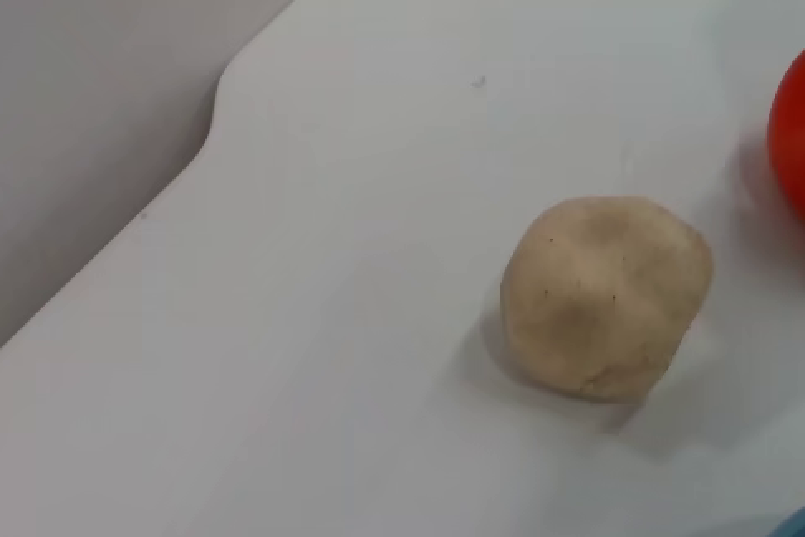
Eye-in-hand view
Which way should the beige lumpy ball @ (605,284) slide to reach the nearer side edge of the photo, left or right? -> right
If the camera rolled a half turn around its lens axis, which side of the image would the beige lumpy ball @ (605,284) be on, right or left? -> left
